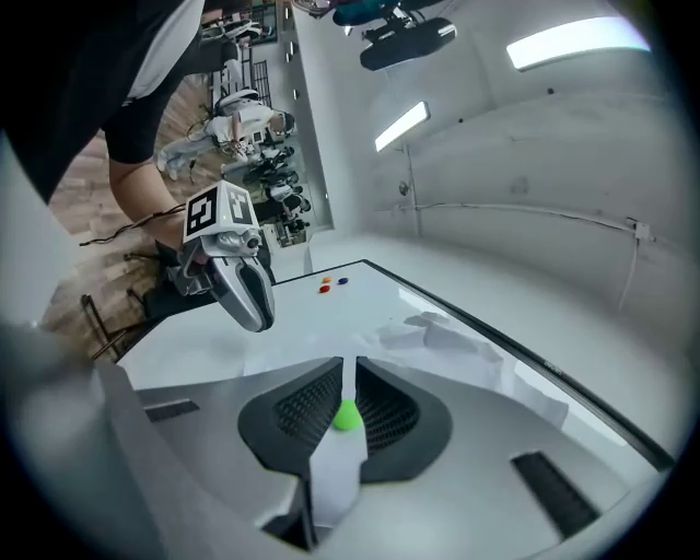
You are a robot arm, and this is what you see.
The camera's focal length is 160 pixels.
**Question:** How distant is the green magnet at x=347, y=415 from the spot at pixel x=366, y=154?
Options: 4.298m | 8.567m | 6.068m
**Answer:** 4.298m

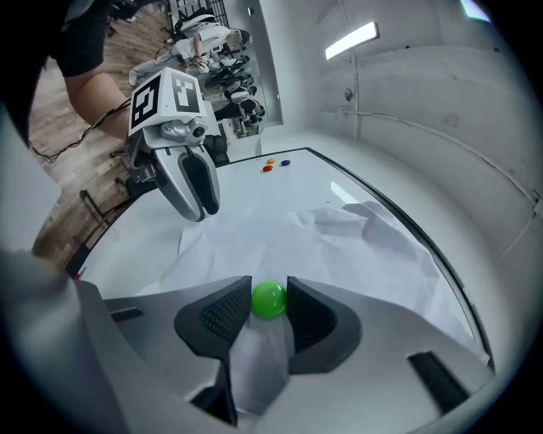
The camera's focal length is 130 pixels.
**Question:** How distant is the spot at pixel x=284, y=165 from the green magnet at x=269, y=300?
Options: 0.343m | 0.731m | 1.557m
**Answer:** 0.343m

